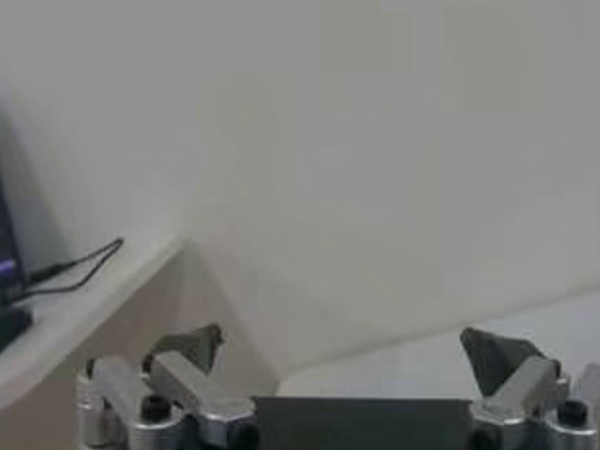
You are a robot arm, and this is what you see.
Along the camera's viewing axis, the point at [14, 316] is 58.0 centimetres out.
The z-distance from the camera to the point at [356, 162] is 70.4 centimetres.
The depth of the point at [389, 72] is 66.8 centimetres.
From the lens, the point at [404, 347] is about 73.4 centimetres away.
